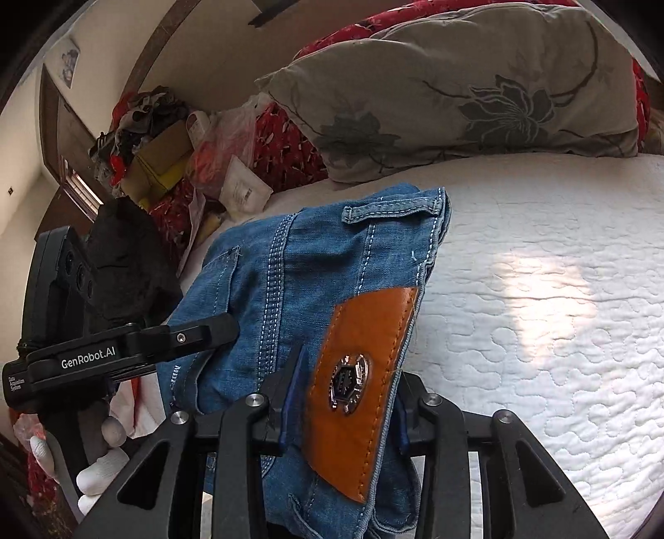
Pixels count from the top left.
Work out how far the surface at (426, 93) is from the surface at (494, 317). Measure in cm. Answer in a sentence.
Taking depth into account, the surface at (426, 93) and the surface at (494, 317) are 31.0 centimetres apart.
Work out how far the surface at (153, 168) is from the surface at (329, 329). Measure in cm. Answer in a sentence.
Taking depth into account, the surface at (153, 168) and the surface at (329, 329) are 101.3 centimetres apart.
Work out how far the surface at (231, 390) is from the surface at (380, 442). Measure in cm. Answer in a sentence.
Taking depth into account, the surface at (231, 390) and the surface at (380, 442) are 8.8 centimetres apart.
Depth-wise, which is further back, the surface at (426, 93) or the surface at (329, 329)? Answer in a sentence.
Of the surface at (426, 93) and the surface at (329, 329), the one farther from the camera is the surface at (426, 93).
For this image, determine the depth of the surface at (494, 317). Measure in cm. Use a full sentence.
The distance from the camera to the surface at (494, 317) comes out to 19.0 centimetres.
